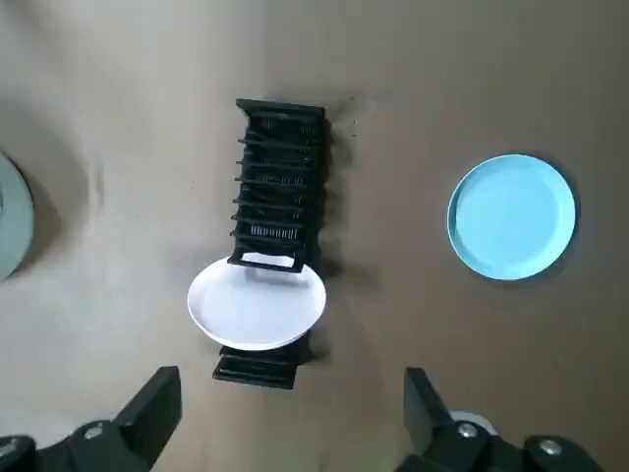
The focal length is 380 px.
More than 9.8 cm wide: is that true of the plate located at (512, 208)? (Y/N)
Y
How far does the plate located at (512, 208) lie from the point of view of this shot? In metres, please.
0.568 m
